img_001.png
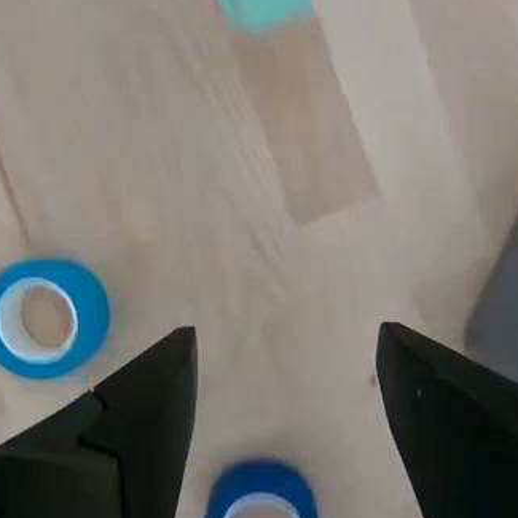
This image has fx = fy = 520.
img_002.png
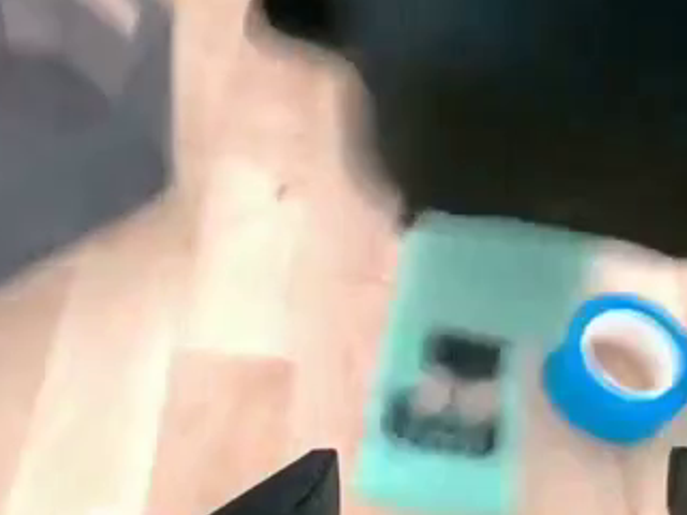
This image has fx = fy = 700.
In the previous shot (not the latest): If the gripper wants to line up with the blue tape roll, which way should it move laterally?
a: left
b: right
a

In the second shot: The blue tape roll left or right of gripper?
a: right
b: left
a

